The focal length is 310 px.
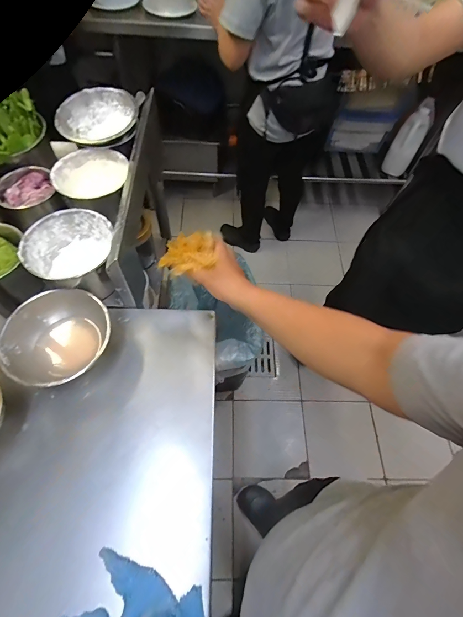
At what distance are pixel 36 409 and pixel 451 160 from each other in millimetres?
929

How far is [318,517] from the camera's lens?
1.201 ft

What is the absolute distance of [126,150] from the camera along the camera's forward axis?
2.276 feet

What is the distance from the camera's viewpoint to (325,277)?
1854 millimetres

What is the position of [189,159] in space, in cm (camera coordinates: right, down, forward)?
(-23.1, -81.6, 170.4)

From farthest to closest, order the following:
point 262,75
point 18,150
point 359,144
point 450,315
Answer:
1. point 359,144
2. point 262,75
3. point 450,315
4. point 18,150

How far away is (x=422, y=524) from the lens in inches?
8.89

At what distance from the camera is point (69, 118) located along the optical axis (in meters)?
0.732

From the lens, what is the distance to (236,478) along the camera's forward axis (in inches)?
48.29

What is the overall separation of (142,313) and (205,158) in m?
1.387

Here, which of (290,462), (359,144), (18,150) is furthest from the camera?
(359,144)

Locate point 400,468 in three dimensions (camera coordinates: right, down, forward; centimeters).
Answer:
(71.0, 67.2, 131.2)

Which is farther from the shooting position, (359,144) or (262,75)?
(359,144)

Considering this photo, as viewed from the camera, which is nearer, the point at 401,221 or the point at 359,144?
the point at 401,221

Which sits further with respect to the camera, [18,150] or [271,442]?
[271,442]

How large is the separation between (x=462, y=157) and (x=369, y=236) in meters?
0.250

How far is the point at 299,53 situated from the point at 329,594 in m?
1.250

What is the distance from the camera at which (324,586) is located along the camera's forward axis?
0.922 ft

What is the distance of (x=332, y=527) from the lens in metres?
0.334

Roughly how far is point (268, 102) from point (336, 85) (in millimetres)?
537

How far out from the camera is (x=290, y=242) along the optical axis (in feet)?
6.102

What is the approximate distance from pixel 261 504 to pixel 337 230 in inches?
59.13

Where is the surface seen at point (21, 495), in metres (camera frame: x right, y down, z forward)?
(-0.338, 0.302, 0.503)
